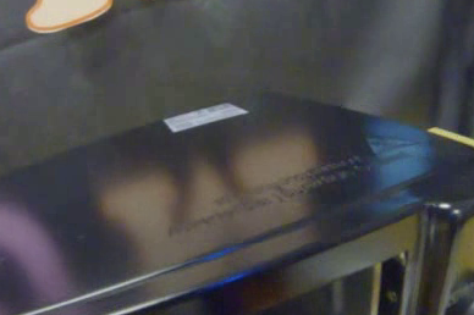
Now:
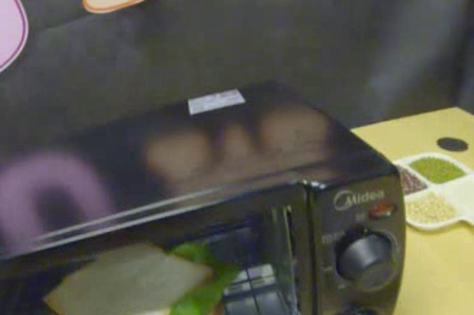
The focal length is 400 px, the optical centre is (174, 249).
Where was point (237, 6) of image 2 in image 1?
[200, 25]
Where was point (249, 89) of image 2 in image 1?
[243, 102]
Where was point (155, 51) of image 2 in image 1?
[106, 78]
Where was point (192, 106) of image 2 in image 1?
[173, 124]
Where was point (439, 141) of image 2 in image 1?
hidden
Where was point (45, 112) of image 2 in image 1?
out of view
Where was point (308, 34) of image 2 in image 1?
[277, 54]
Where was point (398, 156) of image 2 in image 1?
hidden
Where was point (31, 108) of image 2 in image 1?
out of view
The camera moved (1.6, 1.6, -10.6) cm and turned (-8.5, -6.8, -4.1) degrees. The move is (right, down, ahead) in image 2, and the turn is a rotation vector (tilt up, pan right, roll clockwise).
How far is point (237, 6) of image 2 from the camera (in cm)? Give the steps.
In image 1: (200, 25)
Lens distortion: too large to triangulate
Estimated depth ≈ 51.8 cm
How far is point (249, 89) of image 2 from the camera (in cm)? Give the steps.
In image 1: (243, 102)
Lens distortion: too large to triangulate
Estimated depth ≈ 34.2 cm
